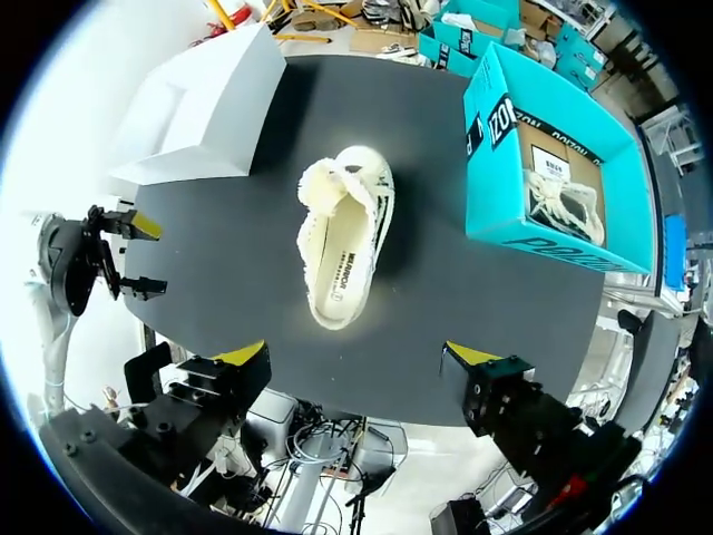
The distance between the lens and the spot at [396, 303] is 34.8 cm.
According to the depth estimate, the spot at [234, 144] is 30.6 cm from the camera.
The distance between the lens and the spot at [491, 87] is 20.6 cm.
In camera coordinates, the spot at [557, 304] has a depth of 32.0 cm.
